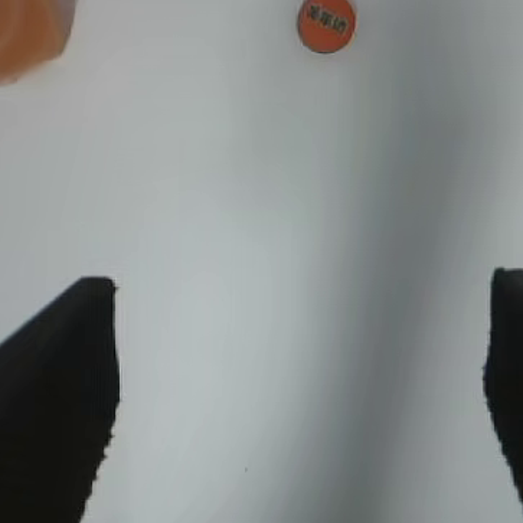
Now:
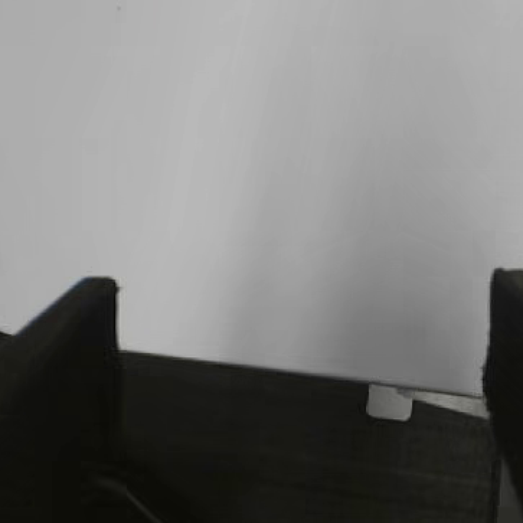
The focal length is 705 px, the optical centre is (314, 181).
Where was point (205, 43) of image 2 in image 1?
[153, 270]
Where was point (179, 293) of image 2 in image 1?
[133, 498]
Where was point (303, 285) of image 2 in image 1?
[235, 493]
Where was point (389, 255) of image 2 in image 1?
[309, 468]
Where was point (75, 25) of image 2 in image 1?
[33, 252]
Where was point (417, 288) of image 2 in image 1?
[330, 496]
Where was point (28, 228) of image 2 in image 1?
hidden
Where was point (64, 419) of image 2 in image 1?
on the gripper
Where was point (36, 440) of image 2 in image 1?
on the gripper
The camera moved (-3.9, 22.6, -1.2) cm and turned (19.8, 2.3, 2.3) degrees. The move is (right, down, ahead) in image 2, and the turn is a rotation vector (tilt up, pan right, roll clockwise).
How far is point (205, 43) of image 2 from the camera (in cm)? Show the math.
Same point in image 1: (153, 270)
Lens distortion: small
With the camera's turn undone = (153, 270) rotated by (-19.8, -2.3, -2.3) degrees = (112, 551)
Disparity in y = 551 - 43 = 508 px
Pixels from centre = 551 - 181 = 370 px
Depth = (focal length · move down - pixels from centre · move ahead) / disparity = (705 · 22.6 - 370 · (-1.2)) / 508 = (15933 - (-444)) / 508 = 16377 / 508 = 32.2 cm
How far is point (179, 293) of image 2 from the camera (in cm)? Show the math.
Same point in image 1: (133, 498)
Lens distortion: small
With the camera's turn undone = (133, 498) rotated by (-19.8, -2.3, -2.3) degrees = (71, 881)
Disparity in y = 881 - 293 = 588 px
Pixels from centre = 881 - 181 = 700 px
Depth = (focal length · move down - pixels from centre · move ahead) / disparity = (705 · 22.6 - 700 · (-1.2)) / 588 = (15933 - (-840)) / 588 = 16773 / 588 = 28.5 cm
